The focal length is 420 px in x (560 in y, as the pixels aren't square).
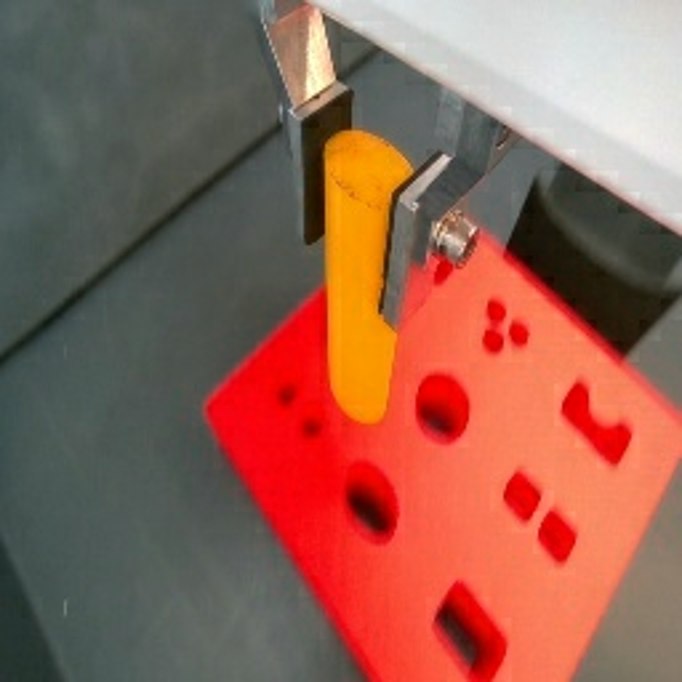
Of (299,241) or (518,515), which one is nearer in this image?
(518,515)

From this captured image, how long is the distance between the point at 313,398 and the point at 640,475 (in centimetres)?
20.9

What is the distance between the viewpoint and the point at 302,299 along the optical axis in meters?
0.37

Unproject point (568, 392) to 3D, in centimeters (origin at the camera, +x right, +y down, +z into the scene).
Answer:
(16.5, 2.6, 28.9)

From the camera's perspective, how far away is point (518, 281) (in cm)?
31.5

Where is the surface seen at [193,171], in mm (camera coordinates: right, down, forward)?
(-136, -126, 405)

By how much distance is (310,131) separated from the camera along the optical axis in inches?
5.14

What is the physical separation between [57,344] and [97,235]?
78 mm

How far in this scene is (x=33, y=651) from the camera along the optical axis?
0.823 ft

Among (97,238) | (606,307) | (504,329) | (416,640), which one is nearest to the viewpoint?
(416,640)

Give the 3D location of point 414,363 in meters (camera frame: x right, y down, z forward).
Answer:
(0.056, 0.010, 0.287)

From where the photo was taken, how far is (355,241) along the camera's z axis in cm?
13.2

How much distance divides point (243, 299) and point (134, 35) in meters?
0.20

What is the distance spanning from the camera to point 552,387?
281mm

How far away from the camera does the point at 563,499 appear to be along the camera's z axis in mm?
252

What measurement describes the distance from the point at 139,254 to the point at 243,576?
0.24 metres

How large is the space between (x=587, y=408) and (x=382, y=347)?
193 mm

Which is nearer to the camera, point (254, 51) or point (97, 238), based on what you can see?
point (97, 238)

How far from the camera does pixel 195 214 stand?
0.40 metres

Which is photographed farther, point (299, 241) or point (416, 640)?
point (299, 241)

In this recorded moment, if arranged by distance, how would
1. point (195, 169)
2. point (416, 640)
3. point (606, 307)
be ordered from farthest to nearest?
point (195, 169) → point (606, 307) → point (416, 640)

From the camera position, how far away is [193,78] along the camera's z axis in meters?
0.39

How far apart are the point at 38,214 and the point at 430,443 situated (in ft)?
1.11
